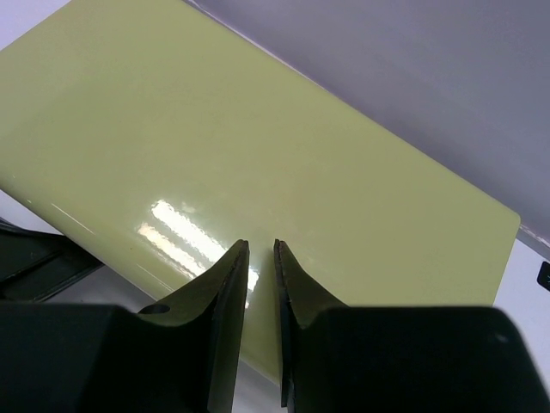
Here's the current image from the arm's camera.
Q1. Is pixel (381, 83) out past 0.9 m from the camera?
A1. No

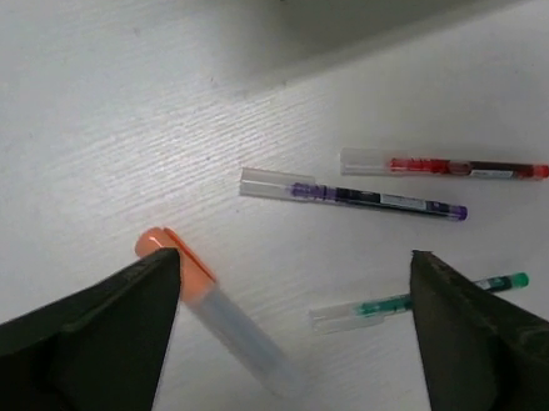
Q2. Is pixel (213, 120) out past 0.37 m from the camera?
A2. No

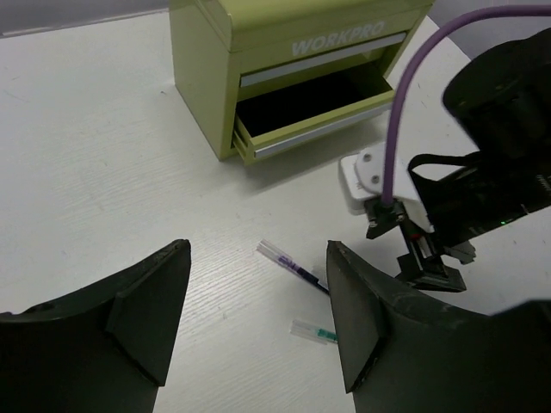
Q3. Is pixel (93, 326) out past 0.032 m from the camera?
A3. Yes

